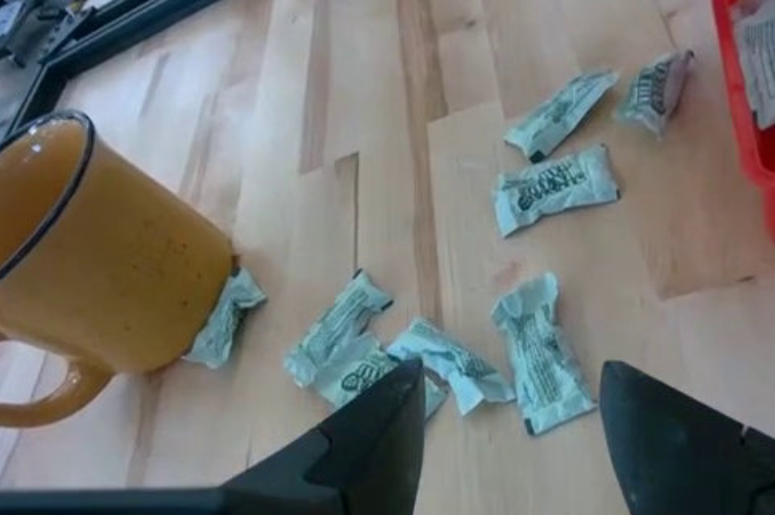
Suppose the robot is aiming for the packet at x=553, y=399 but is positioned above the amber mug at x=90, y=263 by mistake. To fix this, should it move left or right?
=> right
In a vertically flipped version of this photo, is the amber mug at x=90, y=263 on the right or left?
=> left
